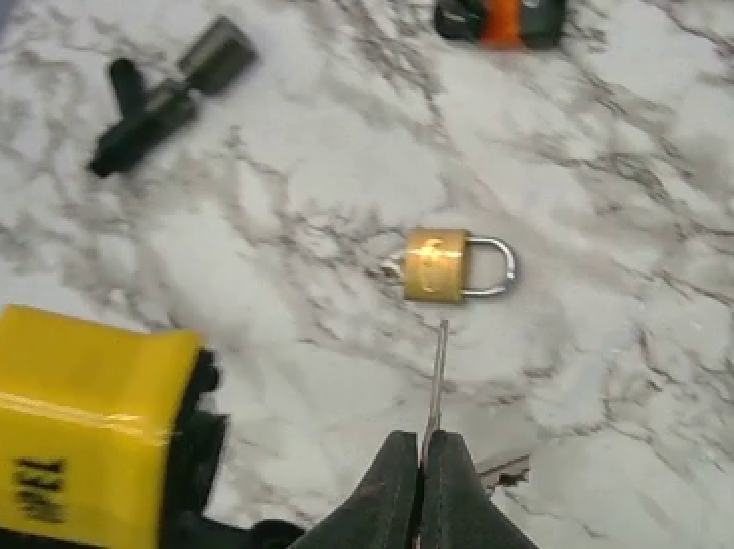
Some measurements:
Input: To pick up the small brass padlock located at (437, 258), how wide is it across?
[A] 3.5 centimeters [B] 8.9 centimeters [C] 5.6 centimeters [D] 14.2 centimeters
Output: A
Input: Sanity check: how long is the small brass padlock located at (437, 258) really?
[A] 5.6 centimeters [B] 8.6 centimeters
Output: A
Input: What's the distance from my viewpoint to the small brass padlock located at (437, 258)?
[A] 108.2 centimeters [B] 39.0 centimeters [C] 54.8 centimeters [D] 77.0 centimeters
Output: B
